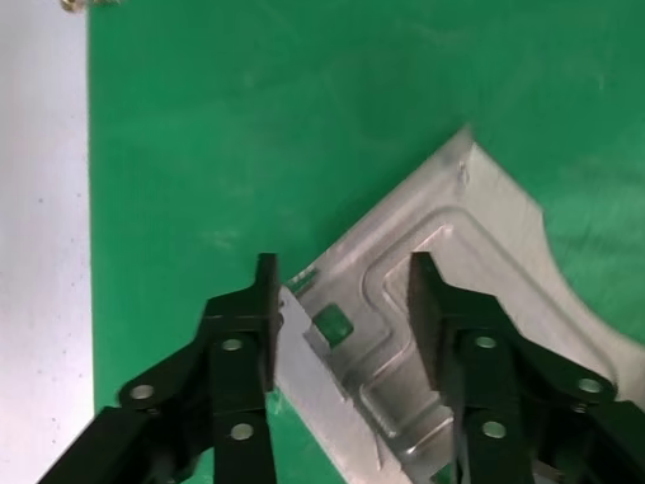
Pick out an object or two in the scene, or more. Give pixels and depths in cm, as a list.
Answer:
- plate (478,266): 23.0 cm

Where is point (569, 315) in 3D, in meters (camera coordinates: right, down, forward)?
(0.098, 0.029, 0.221)

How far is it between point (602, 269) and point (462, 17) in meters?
0.130

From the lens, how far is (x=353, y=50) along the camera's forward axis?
0.275 metres

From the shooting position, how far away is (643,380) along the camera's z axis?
20.9 centimetres

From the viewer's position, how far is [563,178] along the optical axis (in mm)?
235

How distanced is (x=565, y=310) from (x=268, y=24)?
0.202 metres

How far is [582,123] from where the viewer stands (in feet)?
0.775

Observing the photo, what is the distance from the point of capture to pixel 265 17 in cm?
29.3

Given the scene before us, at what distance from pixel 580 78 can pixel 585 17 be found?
2.8cm

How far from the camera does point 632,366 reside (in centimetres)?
21.1

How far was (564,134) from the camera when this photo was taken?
238 millimetres

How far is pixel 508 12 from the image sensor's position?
10.01 inches

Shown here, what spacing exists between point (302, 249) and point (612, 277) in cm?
13.3

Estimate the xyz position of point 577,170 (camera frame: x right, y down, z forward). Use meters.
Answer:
(0.106, -0.030, 0.234)
